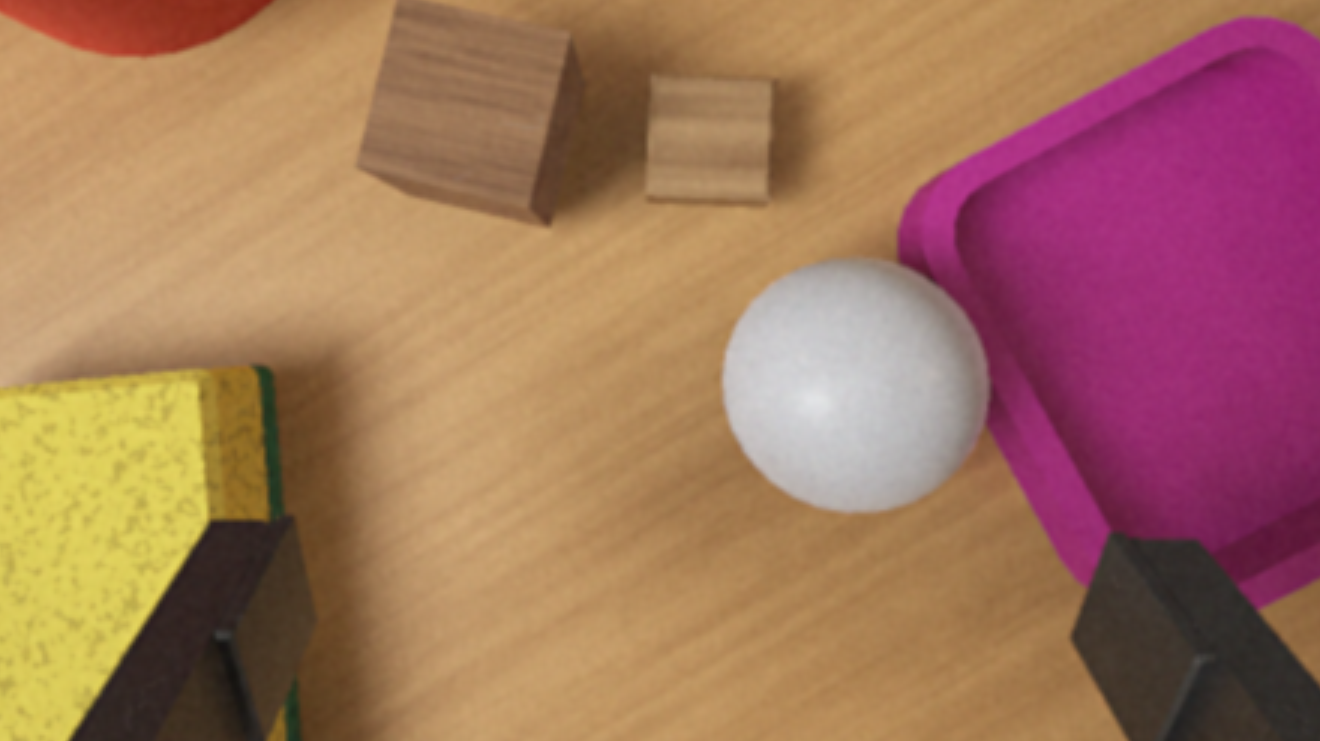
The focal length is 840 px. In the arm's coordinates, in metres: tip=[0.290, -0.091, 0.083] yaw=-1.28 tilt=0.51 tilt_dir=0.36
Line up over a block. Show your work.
Block: pixel (712, 139)
Going straight down, the gripper lands at: (681, 496)
Offset right in the picture ≈ 0.004 m
Offset up in the picture ≈ 0.068 m
Picture right, in the arm's axes = (cos(yaw), sin(yaw)) = (cos(-1.28), sin(-1.28)) = (0.287, -0.958)
Picture up, in the arm's axes = (-sin(yaw), cos(yaw)) = (0.958, 0.287)
Move = offset right * picture right + offset up * picture up = 0.004 * (0.287, -0.958) + 0.068 * (0.958, 0.287) = (0.066, 0.016) m
Goal = tip + move = (0.290, -0.091) + (0.066, 0.016) = (0.356, -0.075) m
Length of the move = sqrt(0.066^2 + 0.016^2) = 0.068 m
Lined up already (within 0.02 m)? 0.068 >= 0.02, so no
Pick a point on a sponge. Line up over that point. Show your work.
Sponge: pixel (67, 583)
Going straight down, the gripper lands at: (681, 496)
Offset right in the picture ≈ -0.106 m
Offset up in the picture ≈ -0.013 m
Picture right, in the arm's axes = (cos(yaw), sin(yaw)) = (cos(-1.28), sin(-1.28)) = (0.287, -0.958)
Picture up, in the arm's axes = (-sin(yaw), cos(yaw)) = (0.958, 0.287)
Move = offset right * picture right + offset up * picture up = -0.106 * (0.287, -0.958) + (-0.013) * (0.958, 0.287) = (-0.043, 0.098) m
Goal = tip + move = (0.290, -0.091) + (-0.043, 0.098) = (0.247, 0.007) m
Length of the move = sqrt((-0.043)^2 + 0.098^2) = 0.107 m
Lined up already (within 0.02 m)? 0.107 >= 0.02, so no
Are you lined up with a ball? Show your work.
Ball: pixel (856, 385)
Going straight down, the gripper lands at: (681, 496)
Offset right in the picture ≈ 0.023 m
Offset up in the picture ≈ 0.025 m
Picture right, in the arm's axes = (cos(yaw), sin(yaw)) = (cos(-1.28), sin(-1.28)) = (0.287, -0.958)
Picture up, in the arm's axes = (-sin(yaw), cos(yaw)) = (0.958, 0.287)
Move = offset right * picture right + offset up * picture up = 0.023 * (0.287, -0.958) + 0.025 * (0.958, 0.287) = (0.031, -0.015) m
Goal = tip + move = (0.290, -0.091) + (0.031, -0.015) = (0.321, -0.106) m
Length of the move = sqrt(0.031^2 + (-0.015)^2) = 0.034 m
Lined up (within 0.02 m)? 0.034 >= 0.02, so no
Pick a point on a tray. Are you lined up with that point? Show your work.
Tray: pixel (1180, 304)
Going straight down, the gripper lands at: (681, 496)
Offset right in the picture ≈ 0.092 m
Offset up in the picture ≈ 0.039 m
Picture right, in the arm's axes = (cos(yaw), sin(yaw)) = (cos(-1.28), sin(-1.28)) = (0.287, -0.958)
Picture up, in the arm's axes = (-sin(yaw), cos(yaw)) = (0.958, 0.287)
Move = offset right * picture right + offset up * picture up = 0.092 * (0.287, -0.958) + 0.039 * (0.958, 0.287) = (0.064, -0.077) m
Goal = tip + move = (0.290, -0.091) + (0.064, -0.077) = (0.354, -0.168) m
Length of the move = sqrt(0.064^2 + (-0.077)^2) = 0.100 m
Lined up (within 0.02 m)? 0.100 >= 0.02, so no
